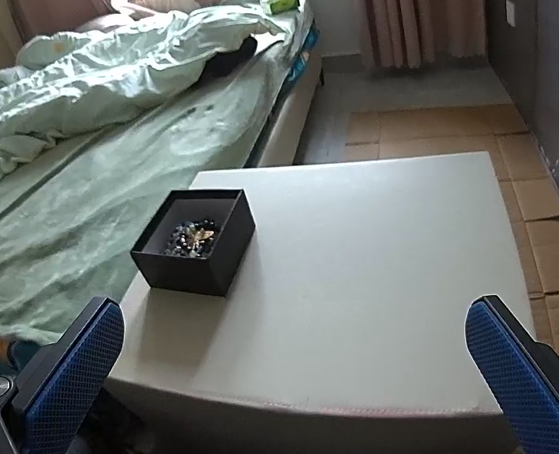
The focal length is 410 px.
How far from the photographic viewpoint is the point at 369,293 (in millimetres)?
384

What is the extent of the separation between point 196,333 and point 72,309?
18.9 centimetres

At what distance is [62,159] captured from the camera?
31.60 inches

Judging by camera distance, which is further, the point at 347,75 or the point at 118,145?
the point at 347,75

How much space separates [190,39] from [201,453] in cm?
95.1

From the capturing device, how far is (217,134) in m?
0.759

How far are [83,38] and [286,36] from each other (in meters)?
0.861

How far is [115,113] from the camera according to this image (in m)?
0.894

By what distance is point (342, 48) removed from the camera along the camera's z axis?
1840 mm

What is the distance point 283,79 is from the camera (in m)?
1.158

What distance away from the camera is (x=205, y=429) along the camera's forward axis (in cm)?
40.1

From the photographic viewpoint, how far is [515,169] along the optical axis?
3.565ft

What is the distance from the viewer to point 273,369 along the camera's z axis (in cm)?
34.7

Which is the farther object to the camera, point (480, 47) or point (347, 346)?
point (480, 47)

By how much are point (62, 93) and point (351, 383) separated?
985 millimetres

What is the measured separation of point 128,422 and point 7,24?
2.581m

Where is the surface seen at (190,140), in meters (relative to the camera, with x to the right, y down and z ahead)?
(-0.170, -0.163, 0.749)

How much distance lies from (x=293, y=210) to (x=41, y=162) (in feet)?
2.377

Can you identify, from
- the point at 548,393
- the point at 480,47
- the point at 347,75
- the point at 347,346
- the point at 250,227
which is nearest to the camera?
the point at 548,393

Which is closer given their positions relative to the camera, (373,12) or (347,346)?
(347,346)

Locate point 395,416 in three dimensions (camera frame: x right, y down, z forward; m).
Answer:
(0.087, 0.149, 0.281)

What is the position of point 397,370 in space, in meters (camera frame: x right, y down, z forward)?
(0.096, 0.121, 0.313)

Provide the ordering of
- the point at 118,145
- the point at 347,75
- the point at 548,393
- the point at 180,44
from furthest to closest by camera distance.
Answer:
the point at 347,75, the point at 180,44, the point at 118,145, the point at 548,393
